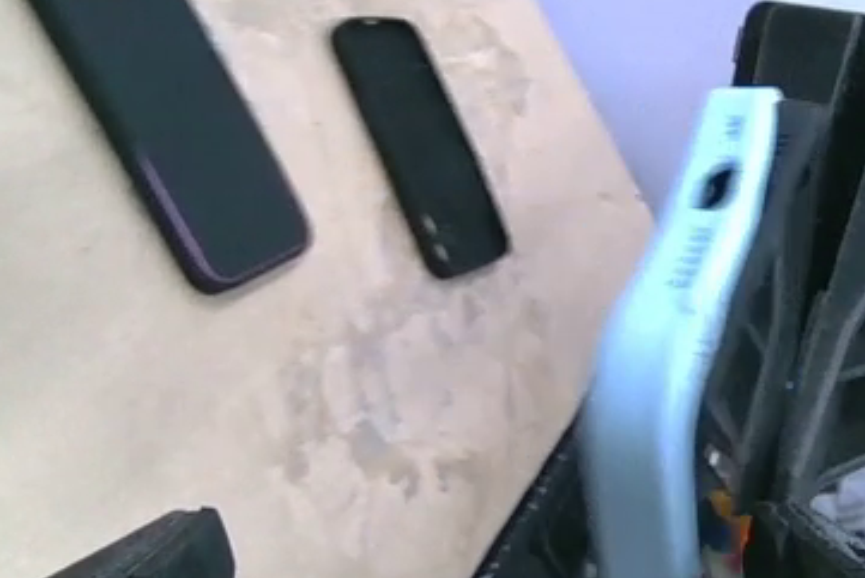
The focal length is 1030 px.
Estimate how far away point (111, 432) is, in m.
0.375
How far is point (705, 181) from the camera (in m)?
0.141
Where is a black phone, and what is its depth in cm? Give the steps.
Pixel: (420, 140)
Endpoints: (369, 18), (475, 270)
Apparent size = sqrt((475 - 369)^2 + (270 - 18)^2) = 273 px
Real size ≈ 15.1 cm
Depth = focal length * real size / apparent size = 1030 * 15.1 / 273 = 57.0 cm
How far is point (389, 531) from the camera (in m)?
0.477
